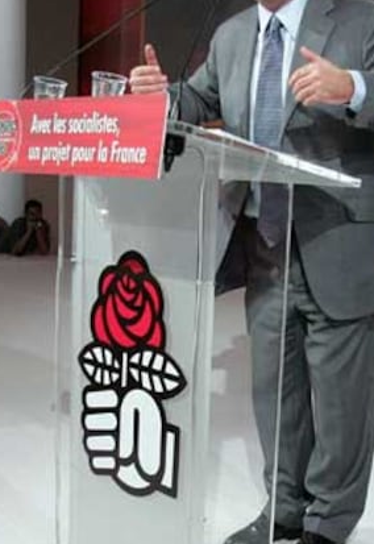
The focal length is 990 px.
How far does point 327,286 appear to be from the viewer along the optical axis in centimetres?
203

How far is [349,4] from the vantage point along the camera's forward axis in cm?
203

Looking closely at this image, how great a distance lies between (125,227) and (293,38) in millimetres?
576

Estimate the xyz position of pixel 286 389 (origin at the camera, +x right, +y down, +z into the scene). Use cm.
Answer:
(22, 25, 217)

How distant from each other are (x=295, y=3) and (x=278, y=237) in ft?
1.76

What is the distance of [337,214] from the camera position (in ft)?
6.64

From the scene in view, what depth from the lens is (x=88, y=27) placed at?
9.42 meters

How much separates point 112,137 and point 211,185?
0.63ft

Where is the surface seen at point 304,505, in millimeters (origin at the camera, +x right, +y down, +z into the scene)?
(264, 522, 2255)

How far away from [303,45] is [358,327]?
0.59 metres

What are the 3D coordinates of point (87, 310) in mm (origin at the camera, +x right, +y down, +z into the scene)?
(-188, 72, 1875)

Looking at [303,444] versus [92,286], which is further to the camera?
[303,444]

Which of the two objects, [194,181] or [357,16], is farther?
[357,16]

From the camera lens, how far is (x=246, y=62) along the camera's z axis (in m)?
2.08

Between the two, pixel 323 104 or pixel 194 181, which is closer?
pixel 194 181

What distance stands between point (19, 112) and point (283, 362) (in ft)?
2.53

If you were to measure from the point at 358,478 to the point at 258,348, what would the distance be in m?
0.39

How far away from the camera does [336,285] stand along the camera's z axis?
2032 millimetres

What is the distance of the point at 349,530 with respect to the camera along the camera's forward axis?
2.17 metres

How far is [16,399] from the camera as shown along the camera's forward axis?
3776mm

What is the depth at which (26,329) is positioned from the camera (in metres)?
5.24
